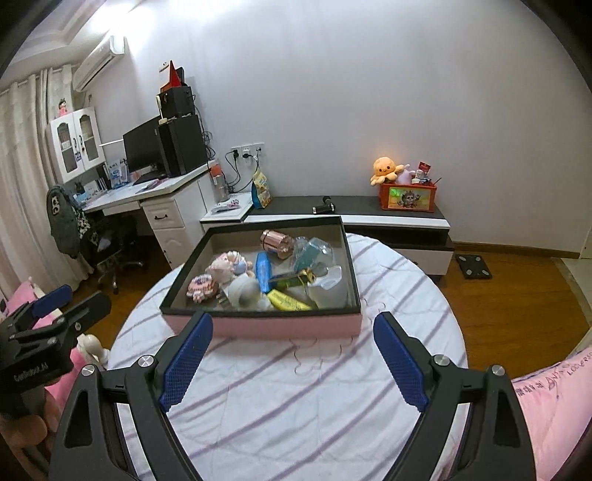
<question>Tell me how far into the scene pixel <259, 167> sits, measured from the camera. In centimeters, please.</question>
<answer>Approximately 145.1cm.</answer>
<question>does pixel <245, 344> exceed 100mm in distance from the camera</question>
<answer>Yes.</answer>
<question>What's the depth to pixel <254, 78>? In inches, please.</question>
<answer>Approximately 43.4in.</answer>
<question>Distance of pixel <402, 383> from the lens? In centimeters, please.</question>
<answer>Approximately 7.3cm.</answer>
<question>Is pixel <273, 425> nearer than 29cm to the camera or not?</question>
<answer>Yes.</answer>
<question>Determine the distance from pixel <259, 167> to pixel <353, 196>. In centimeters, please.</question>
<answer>Approximately 65.7cm.</answer>
